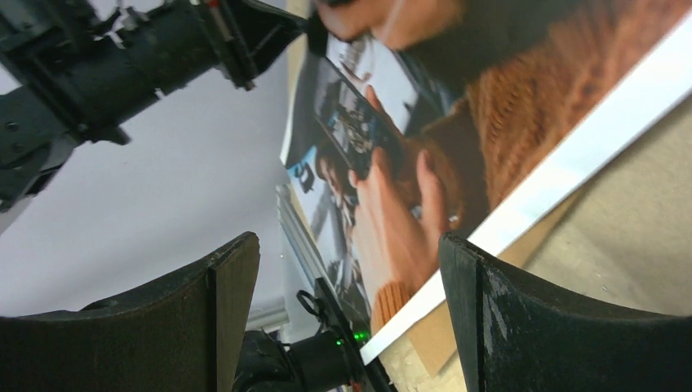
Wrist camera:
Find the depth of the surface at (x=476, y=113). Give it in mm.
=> It's roughly 172 millimeters from the lens.
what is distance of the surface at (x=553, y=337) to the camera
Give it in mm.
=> About 65 millimeters from the camera.
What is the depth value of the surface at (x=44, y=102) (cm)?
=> Its depth is about 23.6 centimeters.
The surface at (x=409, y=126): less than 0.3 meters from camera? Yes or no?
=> Yes
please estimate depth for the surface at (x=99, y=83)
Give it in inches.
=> The depth is 10.0 inches.
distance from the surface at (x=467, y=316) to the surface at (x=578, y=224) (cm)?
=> Approximately 6.3 centimeters.
